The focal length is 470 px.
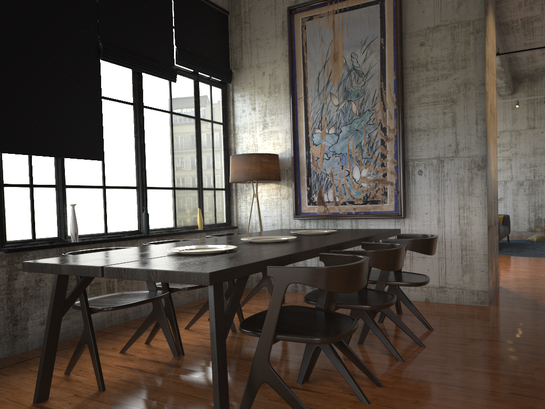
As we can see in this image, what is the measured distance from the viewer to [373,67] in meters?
6.35

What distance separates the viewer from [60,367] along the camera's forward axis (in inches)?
159

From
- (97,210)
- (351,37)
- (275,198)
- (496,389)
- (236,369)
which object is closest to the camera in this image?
(496,389)

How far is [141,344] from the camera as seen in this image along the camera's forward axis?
182 inches

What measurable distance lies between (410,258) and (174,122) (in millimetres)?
3695

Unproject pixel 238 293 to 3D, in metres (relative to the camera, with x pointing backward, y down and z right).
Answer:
(-2.84, 0.44, -0.21)

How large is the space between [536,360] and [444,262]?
2.29 meters

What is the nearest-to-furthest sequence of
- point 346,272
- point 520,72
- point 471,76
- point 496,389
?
point 346,272 < point 496,389 < point 471,76 < point 520,72

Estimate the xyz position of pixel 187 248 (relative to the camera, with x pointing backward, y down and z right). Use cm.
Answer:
(-370, 23, -67)

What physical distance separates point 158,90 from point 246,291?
10.6ft

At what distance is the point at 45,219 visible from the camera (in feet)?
15.8

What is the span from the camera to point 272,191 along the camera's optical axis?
7.28m

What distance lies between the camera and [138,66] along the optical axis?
5793mm

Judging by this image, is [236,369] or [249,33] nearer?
[236,369]

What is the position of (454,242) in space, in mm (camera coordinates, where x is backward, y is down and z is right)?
(-5987, 283, 2307)

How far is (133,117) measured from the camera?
19.3ft

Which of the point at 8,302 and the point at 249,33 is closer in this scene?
the point at 8,302

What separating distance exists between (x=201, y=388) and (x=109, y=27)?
13.8 ft

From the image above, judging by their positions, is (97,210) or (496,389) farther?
(97,210)

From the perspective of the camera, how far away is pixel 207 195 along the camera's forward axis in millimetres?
7134

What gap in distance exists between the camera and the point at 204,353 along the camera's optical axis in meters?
4.29

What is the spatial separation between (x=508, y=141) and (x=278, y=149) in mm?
11477

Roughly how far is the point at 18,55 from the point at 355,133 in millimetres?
4115
